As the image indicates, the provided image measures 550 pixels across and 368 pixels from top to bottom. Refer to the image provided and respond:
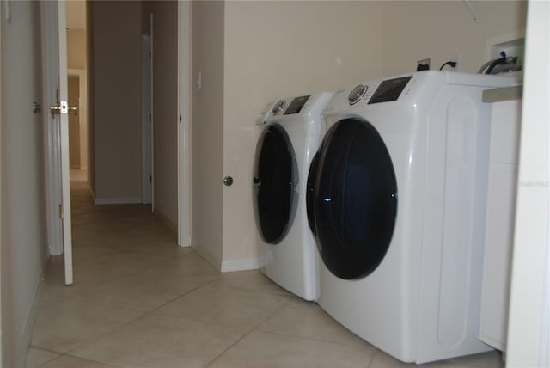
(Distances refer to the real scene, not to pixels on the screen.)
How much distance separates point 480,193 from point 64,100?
176cm

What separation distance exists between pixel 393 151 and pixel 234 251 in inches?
51.4

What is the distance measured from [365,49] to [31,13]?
1.71 m

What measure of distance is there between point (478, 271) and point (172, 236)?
7.83 ft

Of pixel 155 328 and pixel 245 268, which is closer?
pixel 155 328

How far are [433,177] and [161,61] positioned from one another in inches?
127

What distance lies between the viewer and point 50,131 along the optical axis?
2.60m

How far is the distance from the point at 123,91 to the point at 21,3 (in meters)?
3.56

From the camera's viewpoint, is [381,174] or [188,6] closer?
[381,174]

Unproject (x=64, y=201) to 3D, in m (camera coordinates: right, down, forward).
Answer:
(-0.97, 0.08, 2.05)

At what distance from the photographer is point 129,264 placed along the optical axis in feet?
8.34

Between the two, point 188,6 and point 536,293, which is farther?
point 188,6

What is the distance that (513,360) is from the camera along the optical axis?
692 mm

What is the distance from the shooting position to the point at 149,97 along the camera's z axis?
5008mm

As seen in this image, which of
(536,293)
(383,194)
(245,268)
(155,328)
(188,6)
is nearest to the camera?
(536,293)

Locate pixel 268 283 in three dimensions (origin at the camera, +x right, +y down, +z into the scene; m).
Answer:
(-0.03, 0.49, 2.19)

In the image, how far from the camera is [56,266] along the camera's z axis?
2484 mm

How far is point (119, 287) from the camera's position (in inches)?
83.4

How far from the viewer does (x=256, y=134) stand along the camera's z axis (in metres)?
2.39

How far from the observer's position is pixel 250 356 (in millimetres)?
1438

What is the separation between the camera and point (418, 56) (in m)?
2.28

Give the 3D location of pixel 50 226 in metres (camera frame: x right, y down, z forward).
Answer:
(-1.36, 0.26, 2.71)

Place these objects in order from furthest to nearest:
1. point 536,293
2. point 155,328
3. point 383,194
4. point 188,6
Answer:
1. point 188,6
2. point 155,328
3. point 383,194
4. point 536,293
